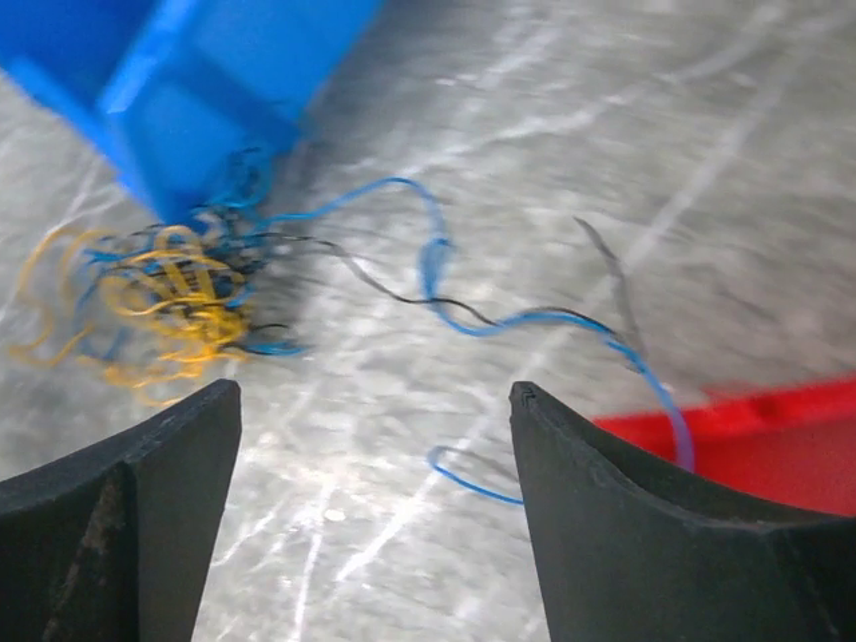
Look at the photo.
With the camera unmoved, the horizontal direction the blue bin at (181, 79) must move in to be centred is right.
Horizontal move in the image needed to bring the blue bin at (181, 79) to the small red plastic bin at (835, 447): right.
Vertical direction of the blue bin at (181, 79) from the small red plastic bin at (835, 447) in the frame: up
